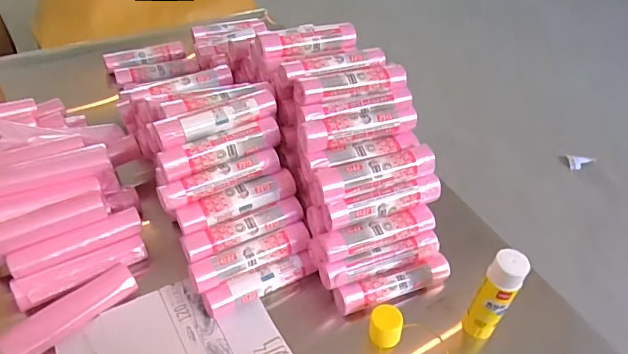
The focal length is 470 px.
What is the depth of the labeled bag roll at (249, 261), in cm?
45.8
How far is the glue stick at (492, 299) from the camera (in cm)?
42.6
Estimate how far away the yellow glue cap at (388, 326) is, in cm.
44.2
